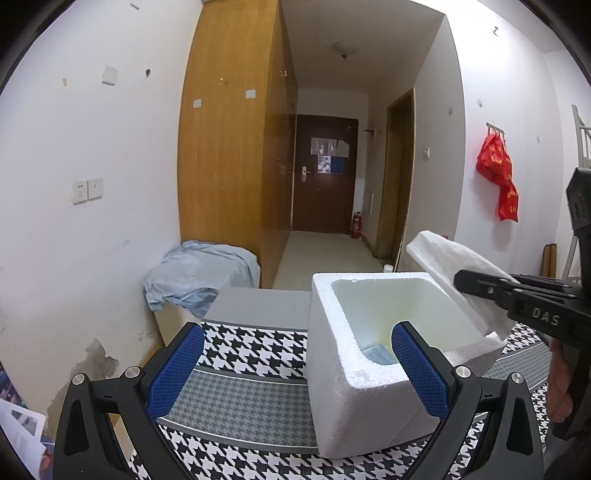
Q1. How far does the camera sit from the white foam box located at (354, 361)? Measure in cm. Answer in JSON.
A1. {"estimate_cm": 14.6}

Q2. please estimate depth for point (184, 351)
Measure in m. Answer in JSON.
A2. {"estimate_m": 0.086}

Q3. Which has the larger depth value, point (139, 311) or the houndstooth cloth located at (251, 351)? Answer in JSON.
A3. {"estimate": "point (139, 311)"}

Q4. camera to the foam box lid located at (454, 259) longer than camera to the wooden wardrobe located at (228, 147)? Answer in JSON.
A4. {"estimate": false}

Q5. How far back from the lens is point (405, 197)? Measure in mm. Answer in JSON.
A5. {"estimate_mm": 2165}

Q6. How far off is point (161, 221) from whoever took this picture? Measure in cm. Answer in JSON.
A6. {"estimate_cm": 119.2}

